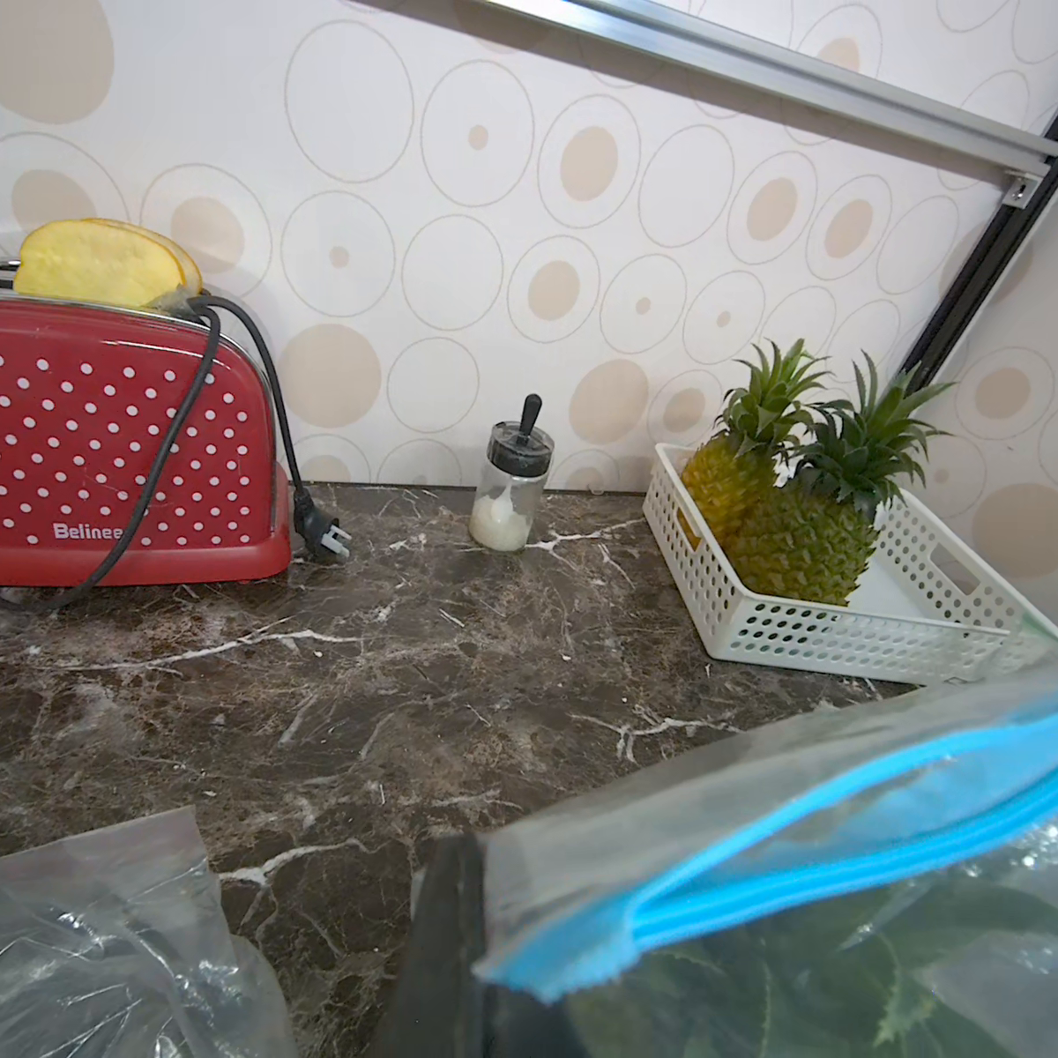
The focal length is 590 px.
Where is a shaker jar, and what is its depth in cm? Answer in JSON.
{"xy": [519, 446], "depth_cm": 55.0}
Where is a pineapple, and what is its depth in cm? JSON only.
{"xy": [801, 548], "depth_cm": 52.1}
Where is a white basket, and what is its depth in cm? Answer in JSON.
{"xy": [913, 597], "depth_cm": 69.3}
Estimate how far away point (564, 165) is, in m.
0.56
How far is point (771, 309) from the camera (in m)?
0.71
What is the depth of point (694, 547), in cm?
59.2
